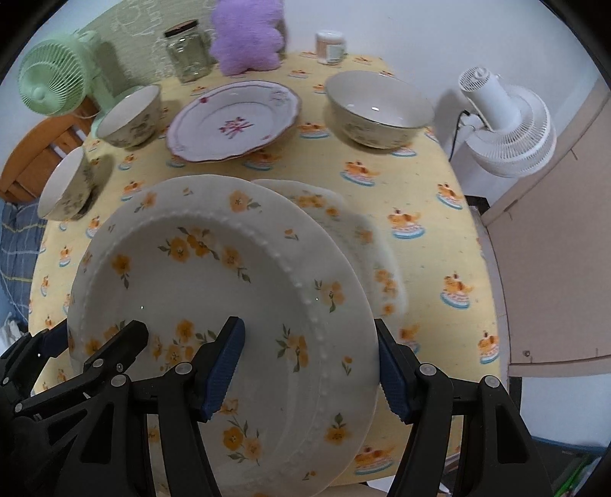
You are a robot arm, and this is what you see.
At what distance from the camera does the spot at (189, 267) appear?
12.8 centimetres
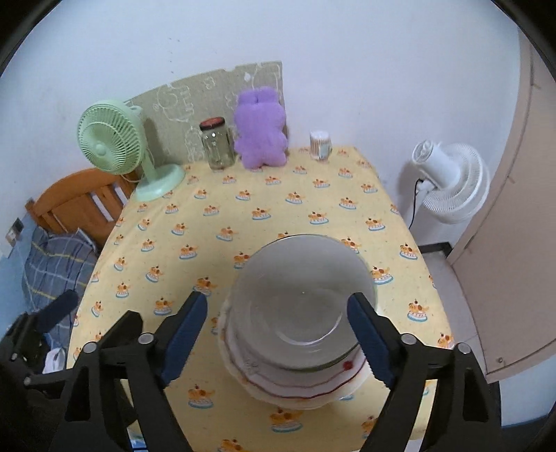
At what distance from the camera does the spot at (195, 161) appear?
63.9 centimetres
